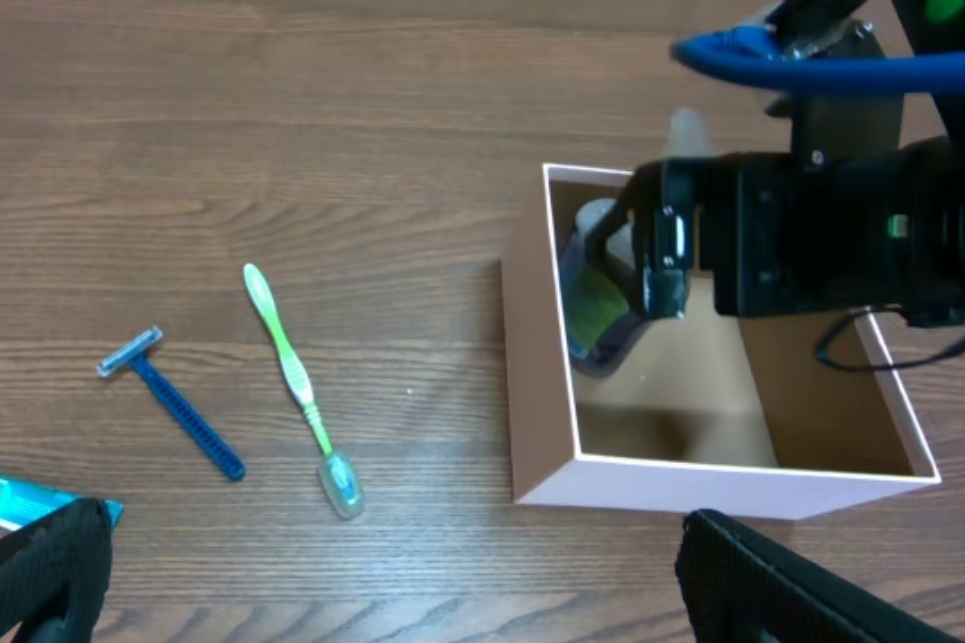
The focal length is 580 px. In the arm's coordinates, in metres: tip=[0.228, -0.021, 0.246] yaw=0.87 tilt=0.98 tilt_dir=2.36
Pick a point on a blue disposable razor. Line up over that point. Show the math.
Blue disposable razor: pixel (133, 354)
Going straight down, the gripper lands at: (341, 613)
Offset right in the picture ≈ -0.140 m
Offset up in the picture ≈ 0.145 m
Picture right, in the arm's axes = (cos(yaw), sin(yaw)) = (cos(0.87), sin(0.87)) = (0.645, 0.764)
Picture up, in the arm's axes = (-sin(yaw), cos(yaw)) = (-0.764, 0.645)
Move = offset right × picture right + offset up × picture up = -0.140 × (0.645, 0.764) + 0.145 × (-0.764, 0.645) = (-0.201, -0.013) m
Goal = tip + move = (0.228, -0.021) + (-0.201, -0.013) = (0.027, -0.034) m
Distance to move = √((-0.201)² + (-0.013)²) = 0.201 m
Already lined up (within 0.02 m)? 0.201 ≥ 0.02, so no
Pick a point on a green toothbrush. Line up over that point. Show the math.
Green toothbrush: pixel (335, 472)
Going straight down, the gripper lands at: (341, 613)
Offset right in the picture ≈ -0.009 m
Offset up in the picture ≈ 0.074 m
Picture right, in the arm's axes = (cos(yaw), sin(yaw)) = (cos(0.87), sin(0.87)) = (0.645, 0.764)
Picture up, in the arm's axes = (-sin(yaw), cos(yaw)) = (-0.764, 0.645)
Move = offset right × picture right + offset up × picture up = -0.009 × (0.645, 0.764) + 0.074 × (-0.764, 0.645) = (-0.062, 0.041) m
Goal = tip + move = (0.228, -0.021) + (-0.062, 0.041) = (0.166, 0.020) m
Distance to move = √((-0.062)² + 0.041²) = 0.074 m
Already lined up (within 0.02 m)? 0.074 ≥ 0.02, so no
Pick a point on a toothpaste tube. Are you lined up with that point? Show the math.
Toothpaste tube: pixel (6, 501)
Going straight down, the gripper lands at: (341, 613)
Offset right in the picture ≈ -0.185 m
Offset up in the picture ≈ 0.050 m
Picture right, in the arm's axes = (cos(yaw), sin(yaw)) = (cos(0.87), sin(0.87)) = (0.645, 0.764)
Picture up, in the arm's axes = (-sin(yaw), cos(yaw)) = (-0.764, 0.645)
Move = offset right × picture right + offset up × picture up = -0.185 × (0.645, 0.764) + 0.050 × (-0.764, 0.645) = (-0.158, -0.109) m
Goal = tip + move = (0.228, -0.021) + (-0.158, -0.109) = (0.070, -0.130) m
Distance to move = √((-0.158)² + (-0.109)²) = 0.192 m
Lined up (within 0.02 m)? 0.192 ≥ 0.02, so no
